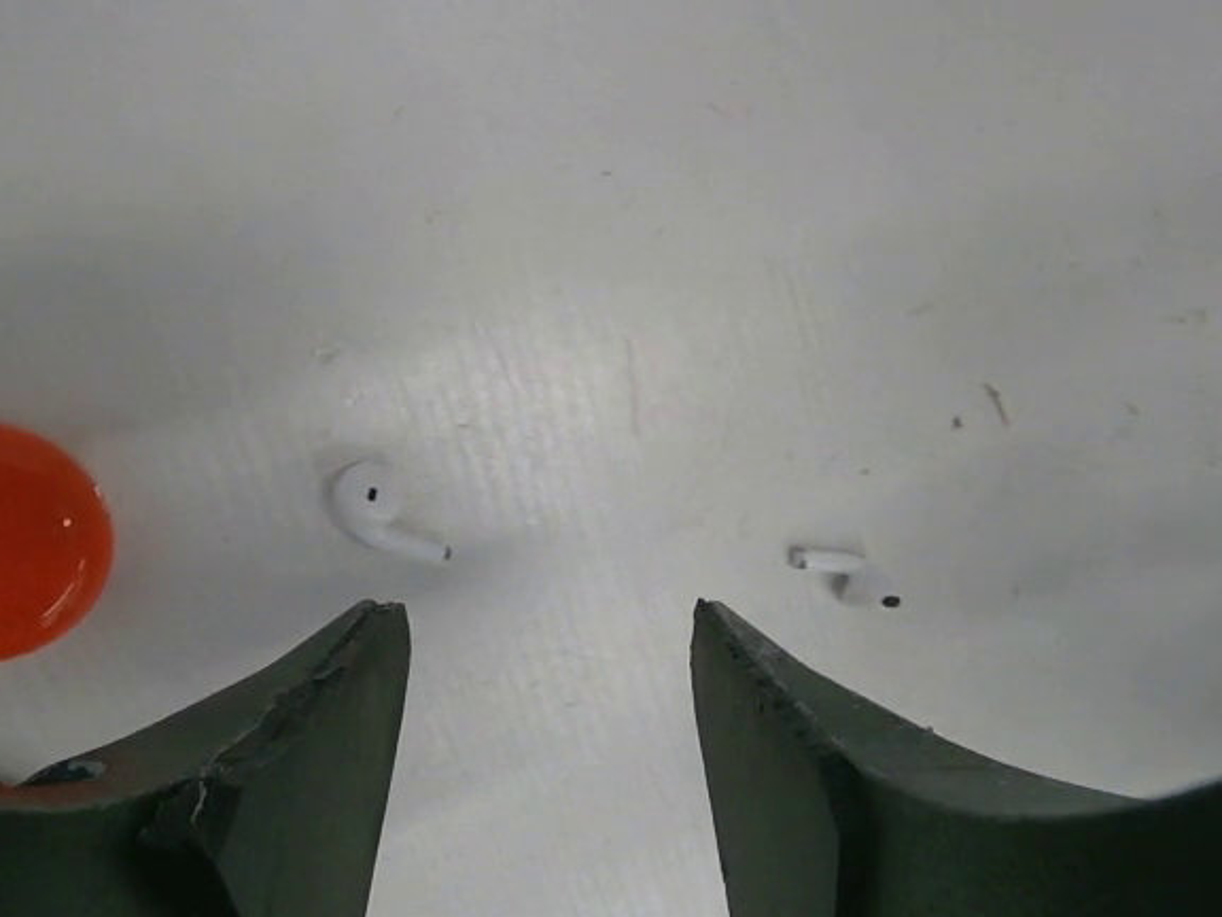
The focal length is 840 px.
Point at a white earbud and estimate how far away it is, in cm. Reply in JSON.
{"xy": [365, 493], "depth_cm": 19.5}
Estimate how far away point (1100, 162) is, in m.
0.256
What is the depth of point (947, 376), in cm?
24.8
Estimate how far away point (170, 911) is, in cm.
6.2
